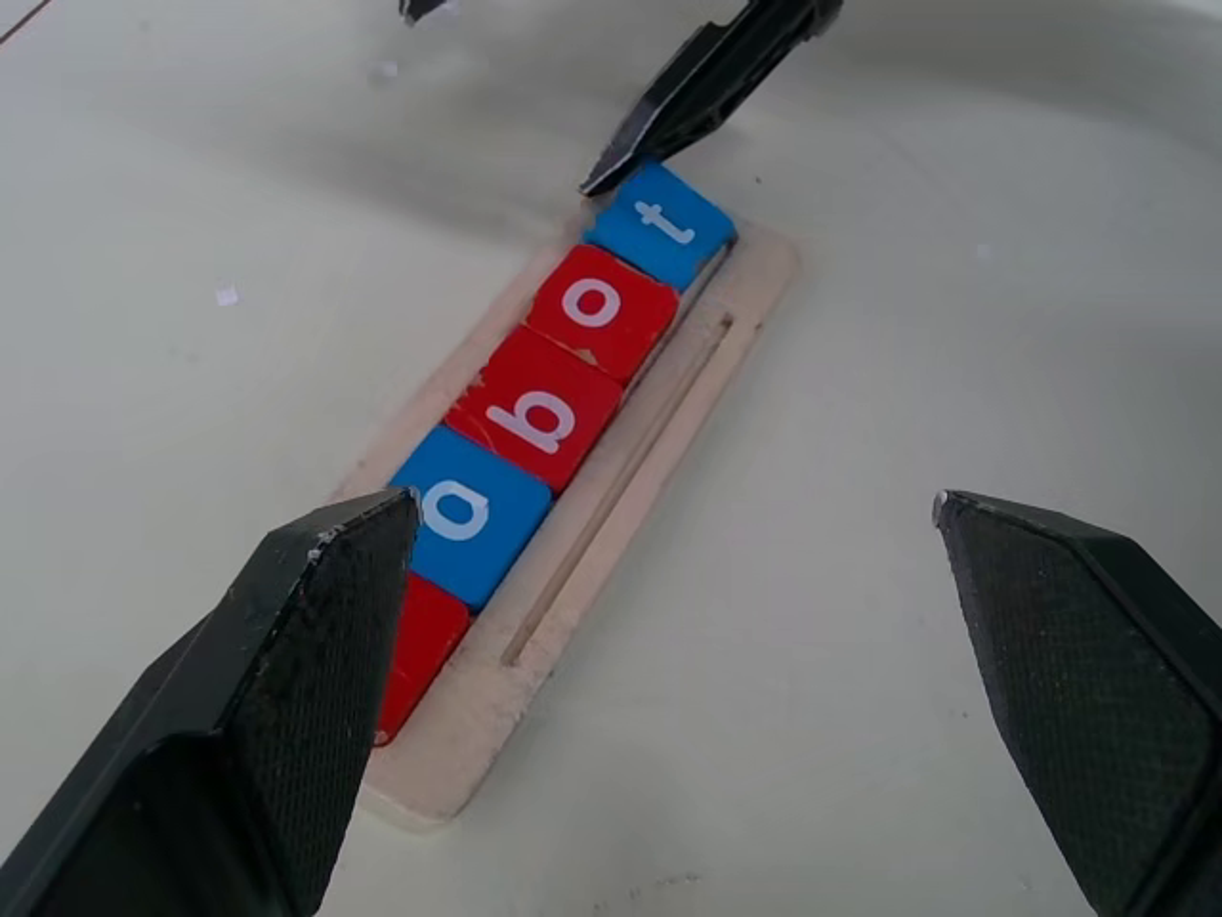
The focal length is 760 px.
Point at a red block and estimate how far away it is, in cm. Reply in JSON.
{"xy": [596, 306], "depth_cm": 18.6}
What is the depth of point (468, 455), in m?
0.166
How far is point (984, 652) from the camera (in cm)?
8.9
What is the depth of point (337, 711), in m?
0.073
